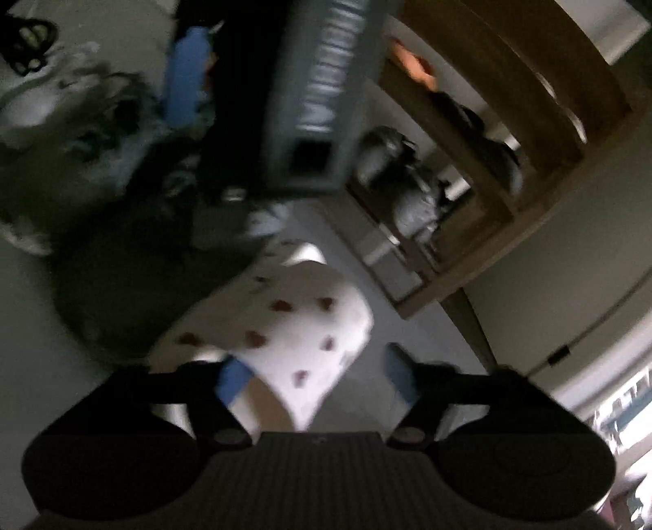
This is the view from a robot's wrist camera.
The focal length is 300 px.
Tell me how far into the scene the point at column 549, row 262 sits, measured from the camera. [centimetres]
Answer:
117.9
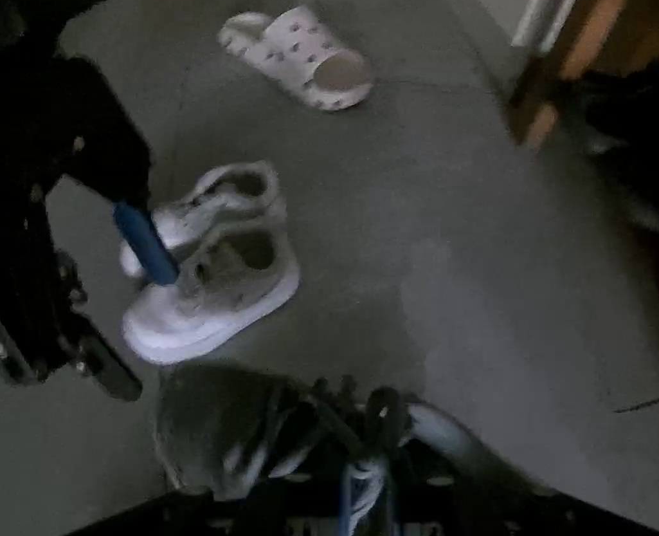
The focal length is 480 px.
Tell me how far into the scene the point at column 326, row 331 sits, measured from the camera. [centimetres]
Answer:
38.3
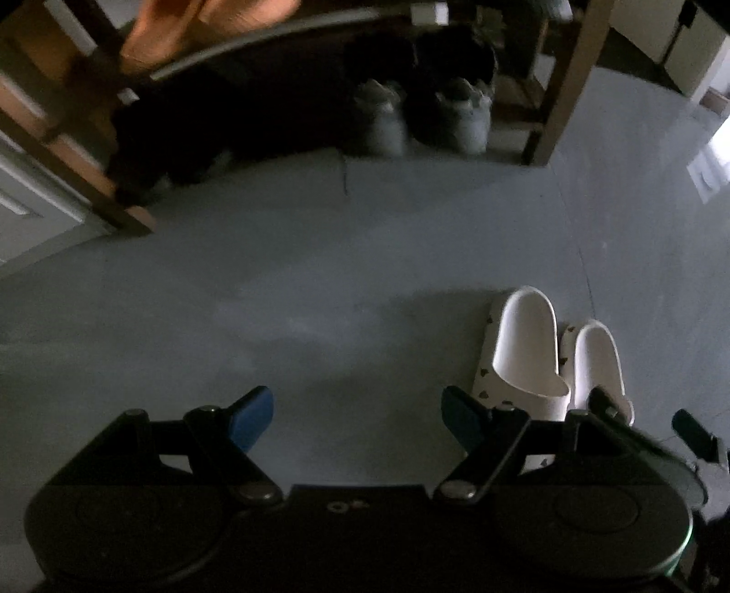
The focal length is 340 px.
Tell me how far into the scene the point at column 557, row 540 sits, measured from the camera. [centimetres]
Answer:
4.2
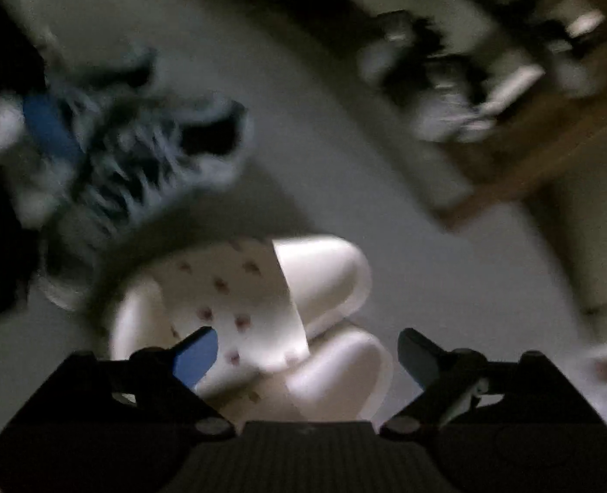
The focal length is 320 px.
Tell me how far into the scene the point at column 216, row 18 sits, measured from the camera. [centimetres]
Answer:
47.1
